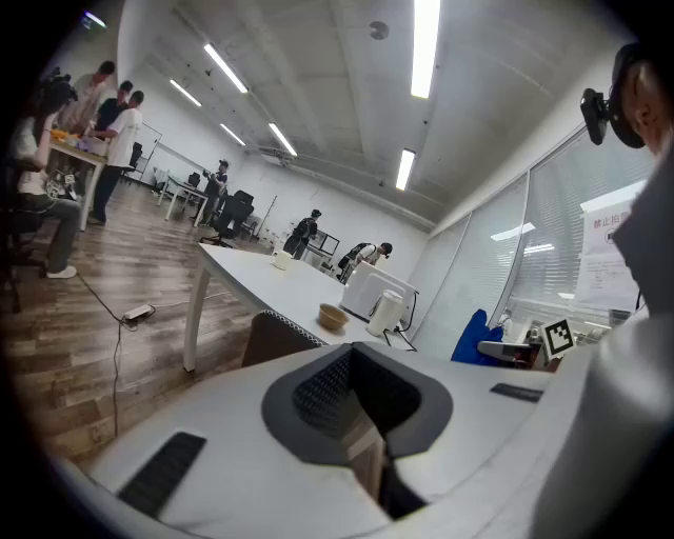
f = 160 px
The depth of the cloth near (474, 337) is 0.28 m.
The depth of the spot at pixel (410, 265) is 3.82 m.
The depth of the spot at pixel (475, 263) is 1.30 m.
The depth of the spot at pixel (491, 244) is 1.14 m.
The depth of the spot at pixel (443, 237) is 2.63 m.
The depth of the spot at pixel (360, 274) is 0.71 m.
